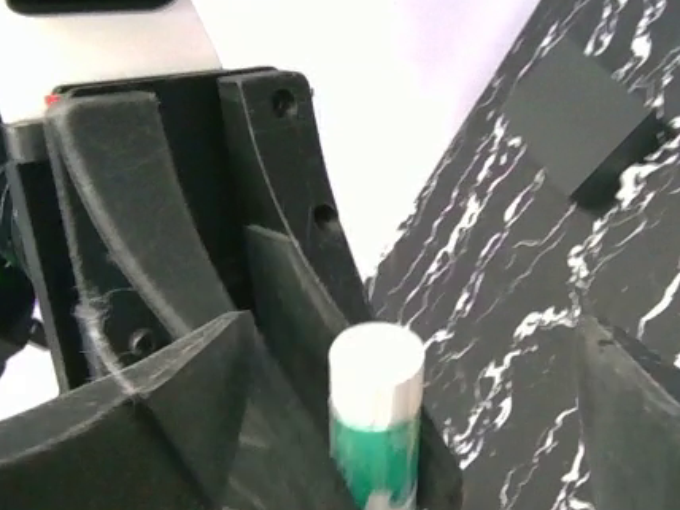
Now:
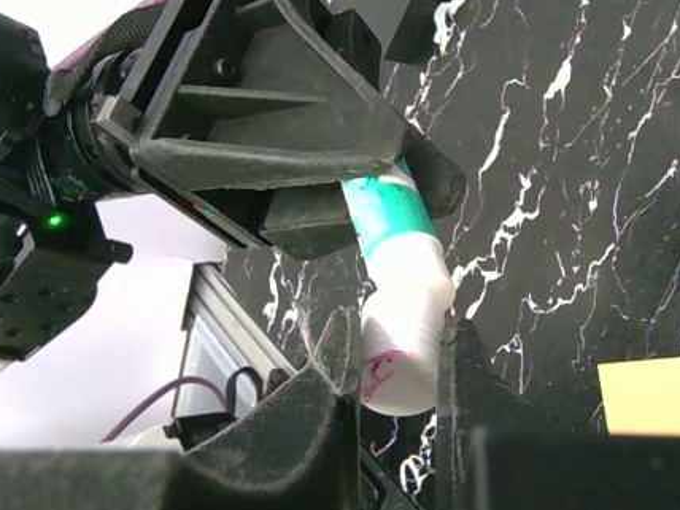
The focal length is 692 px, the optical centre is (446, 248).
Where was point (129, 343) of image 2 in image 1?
hidden
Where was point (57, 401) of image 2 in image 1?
hidden
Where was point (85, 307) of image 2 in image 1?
moved
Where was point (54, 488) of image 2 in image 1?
on the gripper
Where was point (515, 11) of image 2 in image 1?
out of view
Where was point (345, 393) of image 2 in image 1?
on the gripper
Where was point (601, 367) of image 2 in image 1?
out of view
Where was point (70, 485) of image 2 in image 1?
on the gripper
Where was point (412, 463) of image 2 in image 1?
out of view
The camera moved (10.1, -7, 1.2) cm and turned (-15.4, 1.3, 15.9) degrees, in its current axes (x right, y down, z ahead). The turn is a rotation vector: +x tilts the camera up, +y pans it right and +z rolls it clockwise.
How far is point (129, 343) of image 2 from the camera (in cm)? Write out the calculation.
In image 1: hidden, so can't triangulate
Depth by eye ≈ 83.0 cm
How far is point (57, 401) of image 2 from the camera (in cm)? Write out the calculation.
In image 1: hidden, so can't triangulate
Depth by eye ≈ 80.1 cm
